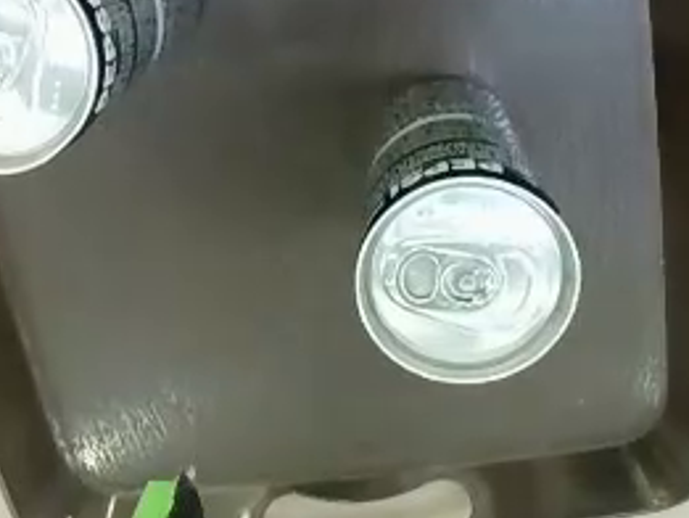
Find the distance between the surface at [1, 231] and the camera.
35 centimeters

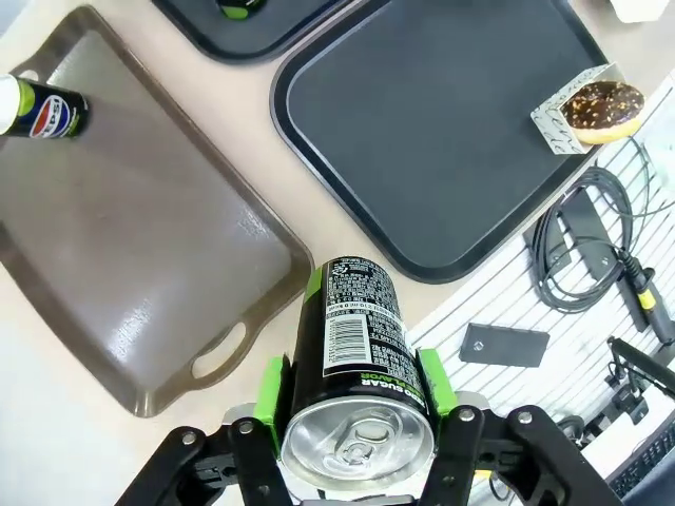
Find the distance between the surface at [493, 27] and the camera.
32 centimeters

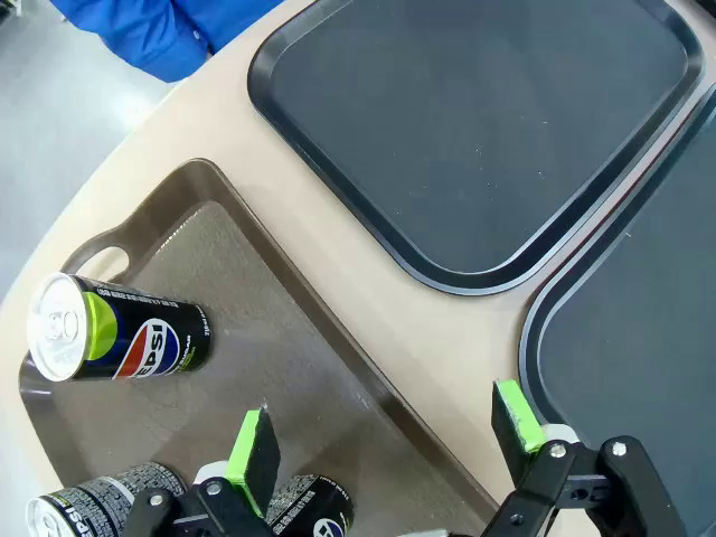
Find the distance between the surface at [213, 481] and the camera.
9 centimeters

